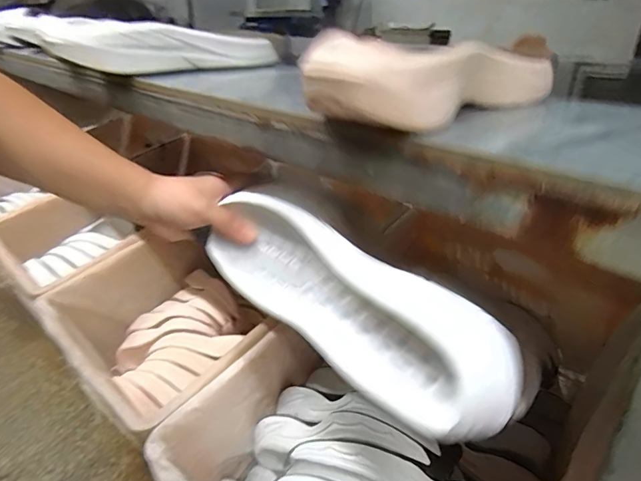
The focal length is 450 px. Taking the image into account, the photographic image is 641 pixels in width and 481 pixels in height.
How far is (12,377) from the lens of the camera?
1420 mm

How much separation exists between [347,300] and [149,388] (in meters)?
0.603

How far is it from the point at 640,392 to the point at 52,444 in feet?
4.511

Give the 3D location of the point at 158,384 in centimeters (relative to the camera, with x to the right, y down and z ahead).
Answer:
(-29.3, 25.9, 81.7)

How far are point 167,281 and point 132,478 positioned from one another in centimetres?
48.6

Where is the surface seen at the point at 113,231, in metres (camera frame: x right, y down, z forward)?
(-0.549, -0.025, 1.205)

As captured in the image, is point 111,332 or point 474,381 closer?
point 474,381

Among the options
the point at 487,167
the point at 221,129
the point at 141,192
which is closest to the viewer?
the point at 487,167

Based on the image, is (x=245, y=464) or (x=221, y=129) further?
(x=245, y=464)

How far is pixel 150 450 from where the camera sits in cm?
59.1

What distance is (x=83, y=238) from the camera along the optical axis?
3.867 feet

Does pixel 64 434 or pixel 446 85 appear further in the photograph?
pixel 64 434

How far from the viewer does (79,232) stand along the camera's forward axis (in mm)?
1200

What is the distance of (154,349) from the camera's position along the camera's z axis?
2.839 feet

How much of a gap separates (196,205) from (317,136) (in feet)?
0.542

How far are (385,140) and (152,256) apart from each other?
2.899ft

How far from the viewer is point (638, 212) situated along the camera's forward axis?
0.177 metres

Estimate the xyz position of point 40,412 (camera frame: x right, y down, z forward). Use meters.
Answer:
(-0.789, 0.485, 1.290)

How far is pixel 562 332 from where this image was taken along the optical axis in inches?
32.55

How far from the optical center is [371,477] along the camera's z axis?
538 millimetres

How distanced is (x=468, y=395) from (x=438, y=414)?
0.025 meters

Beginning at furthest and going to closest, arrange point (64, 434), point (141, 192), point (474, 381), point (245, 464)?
1. point (64, 434)
2. point (245, 464)
3. point (141, 192)
4. point (474, 381)

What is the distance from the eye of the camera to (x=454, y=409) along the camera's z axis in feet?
0.919
